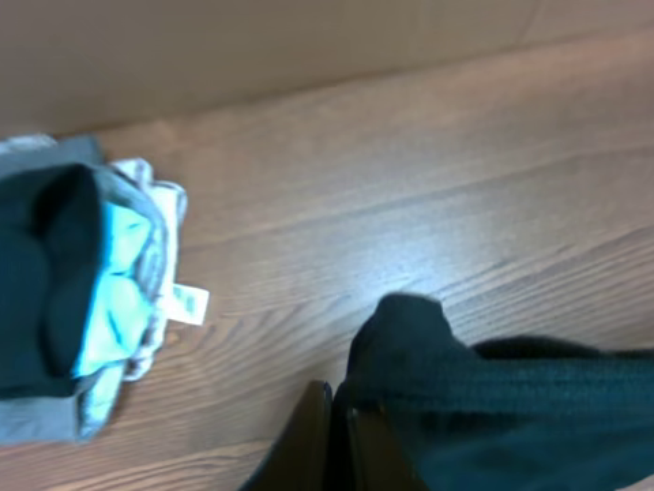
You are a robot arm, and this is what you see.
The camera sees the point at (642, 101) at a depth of 53.3 centimeters.
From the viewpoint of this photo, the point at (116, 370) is 39.8 centimeters away.
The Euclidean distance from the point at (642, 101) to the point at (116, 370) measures 66.1 centimeters.
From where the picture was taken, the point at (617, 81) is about 54.0 centimeters away.
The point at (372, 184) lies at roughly 51.0 centimeters from the camera.
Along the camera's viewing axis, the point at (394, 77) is 54.5 centimeters out.
